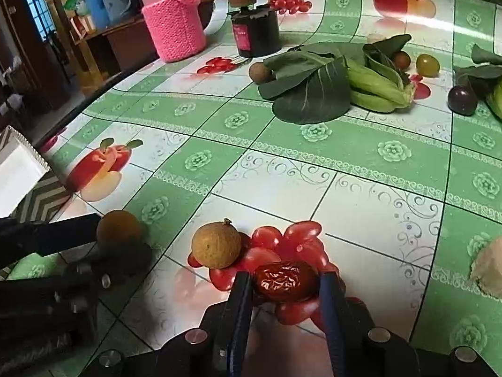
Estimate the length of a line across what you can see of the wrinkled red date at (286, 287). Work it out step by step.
Physical span ~ 1.7 cm
Opposite edges: (285, 261), (288, 302)
Apparent span = sqrt((288 - 285)**2 + (302 - 261)**2) = 41 px
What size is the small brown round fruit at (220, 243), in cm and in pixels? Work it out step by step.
Physical span ~ 2.5 cm
Opposite edges: (192, 251), (241, 239)
Apparent span = sqrt((241 - 192)**2 + (251 - 239)**2) = 50 px
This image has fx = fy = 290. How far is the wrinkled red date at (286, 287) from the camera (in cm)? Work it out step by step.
Distance from the camera = focal length * physical span / apparent span = 290 * 1.7 / 41 = 12.0 cm
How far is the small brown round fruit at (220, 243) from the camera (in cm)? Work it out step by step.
Distance from the camera = focal length * physical span / apparent span = 290 * 2.5 / 50 = 14.5 cm
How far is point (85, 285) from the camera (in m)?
0.099
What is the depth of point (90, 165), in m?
0.233
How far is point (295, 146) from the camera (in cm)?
19.8
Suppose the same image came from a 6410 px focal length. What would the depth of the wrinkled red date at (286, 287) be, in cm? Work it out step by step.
Distance from the camera = focal length * physical span / apparent span = 6410 * 1.7 / 41 = 265.8 cm
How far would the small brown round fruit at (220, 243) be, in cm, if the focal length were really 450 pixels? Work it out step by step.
Distance from the camera = focal length * physical span / apparent span = 450 * 2.5 / 50 = 22.5 cm
